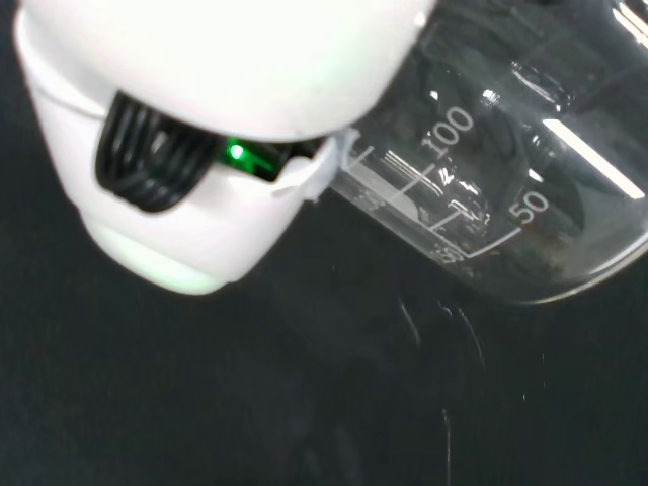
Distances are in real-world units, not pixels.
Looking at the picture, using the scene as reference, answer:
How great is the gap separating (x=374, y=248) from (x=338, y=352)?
0.051 meters

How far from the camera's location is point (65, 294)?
235 mm

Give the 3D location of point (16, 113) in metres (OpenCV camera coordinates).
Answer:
(-0.115, -0.048, 0.232)

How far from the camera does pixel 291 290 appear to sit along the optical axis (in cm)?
27.0

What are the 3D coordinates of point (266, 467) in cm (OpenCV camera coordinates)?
(-2.5, 9.4, 26.0)

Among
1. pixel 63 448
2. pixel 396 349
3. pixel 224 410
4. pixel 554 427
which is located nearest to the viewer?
pixel 63 448

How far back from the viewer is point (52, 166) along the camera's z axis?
23.6 centimetres

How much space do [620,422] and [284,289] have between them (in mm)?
206

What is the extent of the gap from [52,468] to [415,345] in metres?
0.160

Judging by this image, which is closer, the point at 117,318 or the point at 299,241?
the point at 117,318

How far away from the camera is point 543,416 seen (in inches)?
12.51

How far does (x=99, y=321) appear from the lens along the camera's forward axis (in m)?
0.239

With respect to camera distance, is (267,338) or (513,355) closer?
(267,338)

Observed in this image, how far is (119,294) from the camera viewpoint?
242mm

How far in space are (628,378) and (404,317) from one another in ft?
0.473

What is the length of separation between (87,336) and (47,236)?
4.1 centimetres

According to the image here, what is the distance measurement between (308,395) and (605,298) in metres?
0.177

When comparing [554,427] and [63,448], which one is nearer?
[63,448]

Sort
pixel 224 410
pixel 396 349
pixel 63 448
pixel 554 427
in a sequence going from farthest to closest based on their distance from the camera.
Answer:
pixel 554 427 > pixel 396 349 > pixel 224 410 > pixel 63 448

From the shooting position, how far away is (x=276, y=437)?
26.3cm

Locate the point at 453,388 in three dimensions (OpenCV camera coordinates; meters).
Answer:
(0.061, 0.070, 0.299)

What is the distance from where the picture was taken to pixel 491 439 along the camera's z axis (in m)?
0.305

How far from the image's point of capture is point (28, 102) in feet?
0.765
